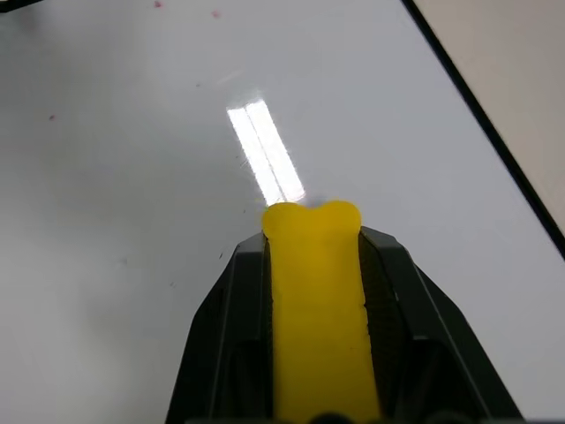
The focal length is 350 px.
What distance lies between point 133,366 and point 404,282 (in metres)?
0.086

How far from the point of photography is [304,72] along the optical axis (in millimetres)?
132

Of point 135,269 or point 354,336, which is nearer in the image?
point 354,336

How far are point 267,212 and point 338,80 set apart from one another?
0.067 meters

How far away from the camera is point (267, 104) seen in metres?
0.129

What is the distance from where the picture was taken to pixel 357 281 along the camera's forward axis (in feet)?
0.279

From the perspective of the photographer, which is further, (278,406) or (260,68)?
(260,68)

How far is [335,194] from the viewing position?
0.123 metres

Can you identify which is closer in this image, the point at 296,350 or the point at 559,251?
the point at 296,350

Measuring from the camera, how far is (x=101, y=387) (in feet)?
0.348

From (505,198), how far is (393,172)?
4.0 cm

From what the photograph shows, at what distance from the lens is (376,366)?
0.073m

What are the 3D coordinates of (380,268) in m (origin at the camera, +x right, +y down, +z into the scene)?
(0.022, 0.012, 0.074)

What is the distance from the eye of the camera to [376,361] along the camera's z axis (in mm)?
73

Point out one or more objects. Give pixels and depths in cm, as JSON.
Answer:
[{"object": "eraser", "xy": [316, 336], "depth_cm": 7.8}]

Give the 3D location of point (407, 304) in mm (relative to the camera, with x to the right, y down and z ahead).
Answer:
(24, 17, 65)

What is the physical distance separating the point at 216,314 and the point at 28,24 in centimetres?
13.8

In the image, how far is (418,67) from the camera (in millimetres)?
131
